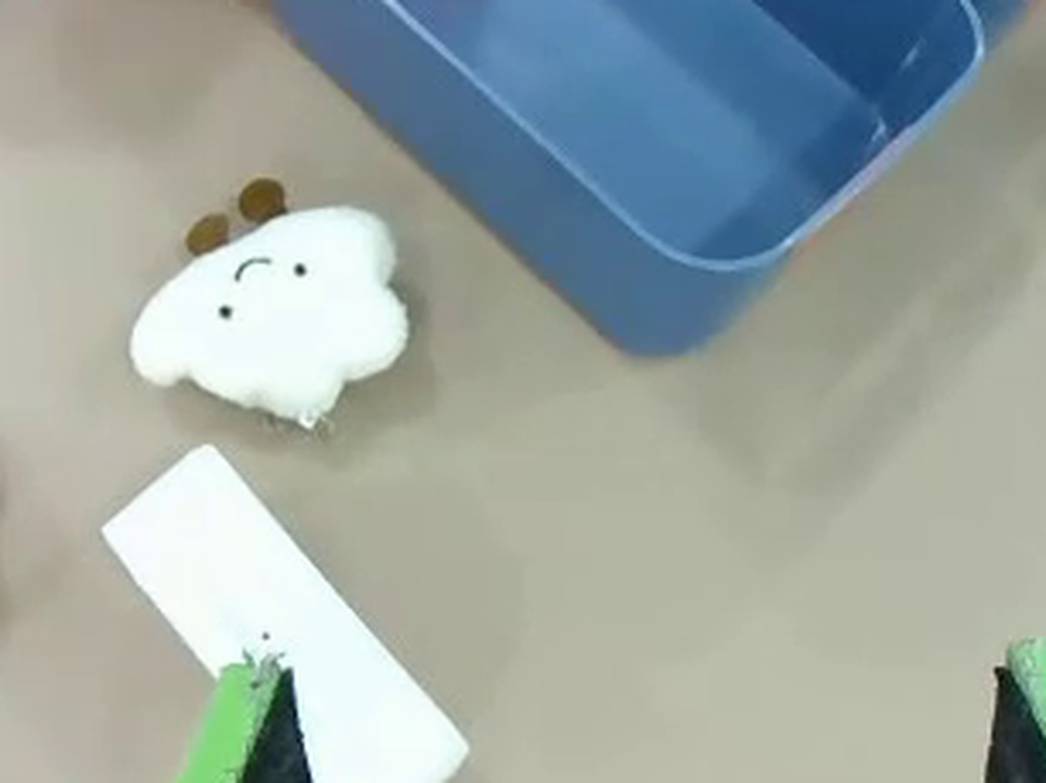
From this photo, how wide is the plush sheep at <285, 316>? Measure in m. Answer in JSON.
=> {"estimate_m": 0.091}
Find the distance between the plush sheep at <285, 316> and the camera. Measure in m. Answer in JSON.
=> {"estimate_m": 0.437}
